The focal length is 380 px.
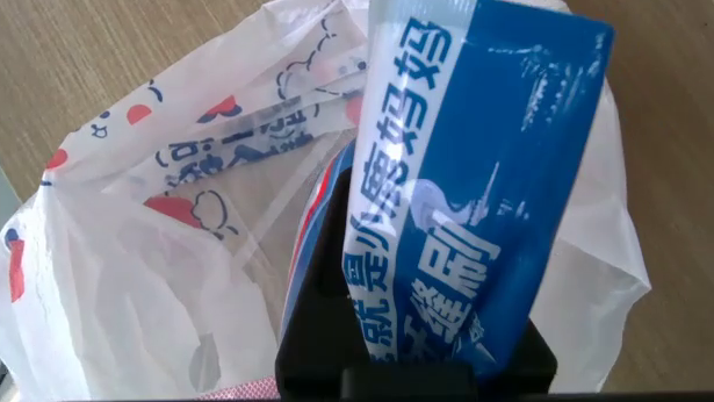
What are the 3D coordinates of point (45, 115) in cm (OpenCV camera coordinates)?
(-20.6, -5.7, 24.7)

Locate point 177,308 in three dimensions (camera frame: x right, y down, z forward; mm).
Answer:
(-92, 55, 192)

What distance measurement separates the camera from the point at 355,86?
230 mm

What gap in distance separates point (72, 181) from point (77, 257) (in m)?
0.035

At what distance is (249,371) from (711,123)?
1.054ft

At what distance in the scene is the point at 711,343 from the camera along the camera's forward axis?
23.8cm

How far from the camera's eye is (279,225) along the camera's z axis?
9.63 inches

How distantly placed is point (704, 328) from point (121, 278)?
0.336 metres

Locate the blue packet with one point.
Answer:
(470, 191)

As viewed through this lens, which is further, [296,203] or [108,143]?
[296,203]

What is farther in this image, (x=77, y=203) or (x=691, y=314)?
(x=691, y=314)

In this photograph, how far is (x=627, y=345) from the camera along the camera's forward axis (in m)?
0.241

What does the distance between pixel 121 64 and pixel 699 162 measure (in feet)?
1.254

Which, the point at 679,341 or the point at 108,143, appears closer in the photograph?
the point at 108,143

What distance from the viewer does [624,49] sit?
0.253m

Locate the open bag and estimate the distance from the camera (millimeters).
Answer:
(156, 250), 195 millimeters

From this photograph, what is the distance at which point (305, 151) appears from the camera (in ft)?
0.798

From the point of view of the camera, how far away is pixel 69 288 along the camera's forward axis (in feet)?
0.513

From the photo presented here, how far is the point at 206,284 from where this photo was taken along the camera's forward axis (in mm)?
208
